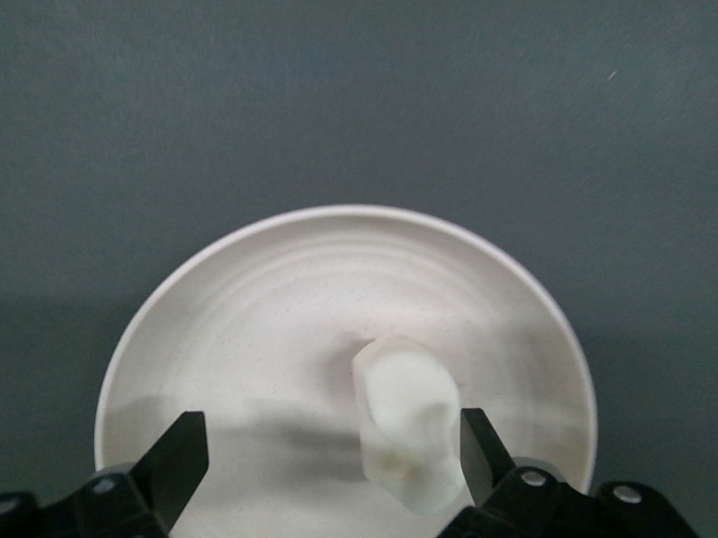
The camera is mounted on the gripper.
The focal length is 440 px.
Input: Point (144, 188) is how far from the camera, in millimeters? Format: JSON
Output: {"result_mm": 177}
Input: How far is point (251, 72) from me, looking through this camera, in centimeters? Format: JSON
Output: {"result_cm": 17.1}
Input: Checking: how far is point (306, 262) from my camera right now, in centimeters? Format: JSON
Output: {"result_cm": 17.9}
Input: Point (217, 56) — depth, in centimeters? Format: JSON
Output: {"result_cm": 16.9}
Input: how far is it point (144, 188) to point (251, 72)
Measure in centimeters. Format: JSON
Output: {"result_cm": 6.4}
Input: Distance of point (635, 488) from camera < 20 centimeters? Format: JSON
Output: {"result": true}
